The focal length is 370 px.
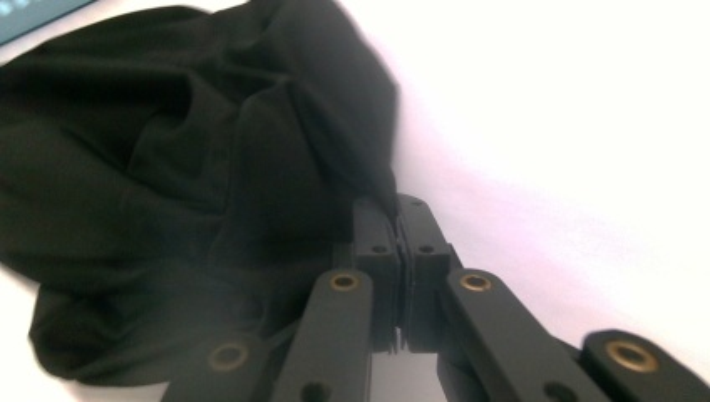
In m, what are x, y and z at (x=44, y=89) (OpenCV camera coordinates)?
(-0.158, -0.056, 0.184)

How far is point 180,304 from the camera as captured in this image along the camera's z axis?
0.408 feet

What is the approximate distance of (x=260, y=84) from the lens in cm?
17.2

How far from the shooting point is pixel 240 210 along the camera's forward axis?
0.433 feet

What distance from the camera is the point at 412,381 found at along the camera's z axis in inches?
4.62

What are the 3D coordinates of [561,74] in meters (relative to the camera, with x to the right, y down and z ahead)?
(0.115, -0.070, 0.200)

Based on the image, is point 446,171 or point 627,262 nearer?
point 627,262

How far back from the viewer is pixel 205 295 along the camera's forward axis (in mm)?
125

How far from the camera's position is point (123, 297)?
13.1 cm

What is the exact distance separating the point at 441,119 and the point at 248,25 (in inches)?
4.45

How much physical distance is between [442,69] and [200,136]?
0.142m

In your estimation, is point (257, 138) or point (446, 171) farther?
point (446, 171)

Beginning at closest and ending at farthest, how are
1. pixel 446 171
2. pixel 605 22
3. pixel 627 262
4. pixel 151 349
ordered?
1. pixel 151 349
2. pixel 627 262
3. pixel 446 171
4. pixel 605 22

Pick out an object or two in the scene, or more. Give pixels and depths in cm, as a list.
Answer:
- cloth [183, 193]: 15.7 cm
- white table [568, 126]: 17.6 cm

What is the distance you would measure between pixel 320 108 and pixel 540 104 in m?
0.117

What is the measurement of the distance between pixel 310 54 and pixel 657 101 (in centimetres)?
17.2

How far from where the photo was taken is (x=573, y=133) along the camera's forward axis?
0.173 m

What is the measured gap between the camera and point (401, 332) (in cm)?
8.5
